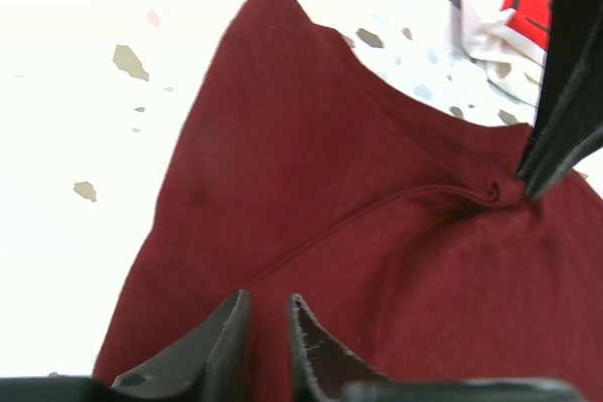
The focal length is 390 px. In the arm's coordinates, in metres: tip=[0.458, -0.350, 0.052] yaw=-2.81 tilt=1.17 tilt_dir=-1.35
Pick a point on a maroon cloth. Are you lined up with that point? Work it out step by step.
Maroon cloth: at (318, 184)
Where the gripper would land, going straight down: (250, 310)
Offset right in the image ≈ 0.035 m
Offset up in the image ≈ 0.068 m
Image right, in the arm's axes = (cos(yaw), sin(yaw)) = (cos(-2.81), sin(-2.81)) = (-0.946, -0.326)
Image up, in the arm's axes = (-sin(yaw), cos(yaw)) = (0.326, -0.946)
Move = offset right · image right + offset up · image up = 0.035 · (-0.946, -0.326) + 0.068 · (0.326, -0.946) = (-0.011, -0.076) m
New position = tip + move = (0.458, -0.350) + (-0.011, -0.076) = (0.447, -0.426) m
Distance to move = √((-0.011)² + (-0.076)²) = 0.077 m
Lined up (within 0.02 m)? 0.077 ≥ 0.02, so no
